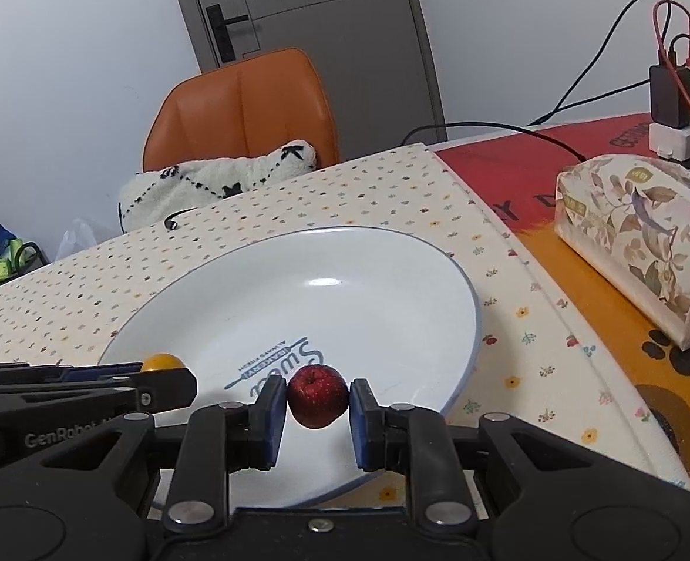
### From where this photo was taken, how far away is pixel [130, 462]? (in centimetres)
6.7 cm

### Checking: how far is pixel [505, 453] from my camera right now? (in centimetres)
7.3 cm

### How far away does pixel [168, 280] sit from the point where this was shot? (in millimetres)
370 mm

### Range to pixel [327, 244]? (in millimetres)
281 mm

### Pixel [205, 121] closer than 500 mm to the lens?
no

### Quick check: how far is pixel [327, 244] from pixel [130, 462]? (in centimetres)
22.3 cm

